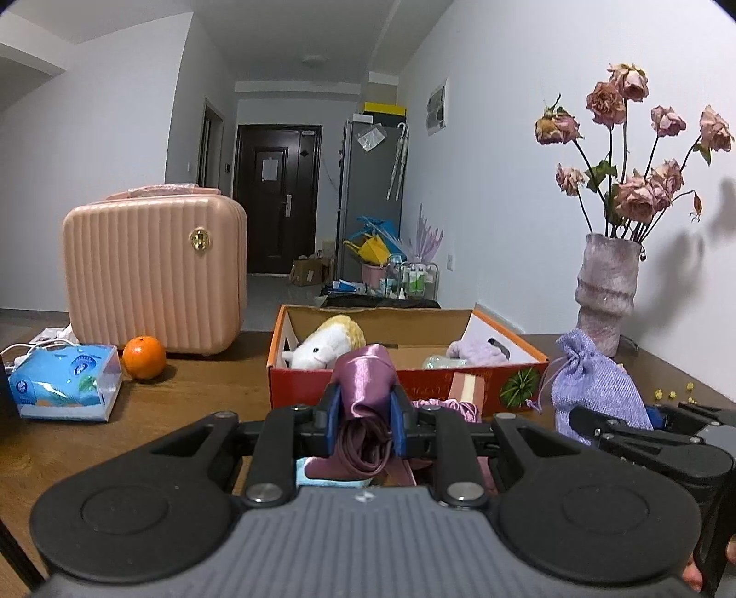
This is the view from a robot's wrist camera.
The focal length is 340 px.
What's the z-distance of the spot at x=274, y=292 from the camera? I need it in m. Just the number.
3.801
Tell me the distance from the camera to the spot at x=499, y=270. I need it in m. Just the number.
1.396
How much distance separates the camera from the spot at x=433, y=353? I need it in m. Just the number.
0.563
The spot at x=499, y=270 to the spot at x=433, y=353, how far? I need it in m. Just the number.
0.980
Checking: how far is the spot at x=274, y=292 from the spot at x=129, y=62? I need it in m. Just the number.
2.907
Given the spot at x=597, y=136 and the spot at x=149, y=283, return the one farther from the camera.
spot at x=597, y=136
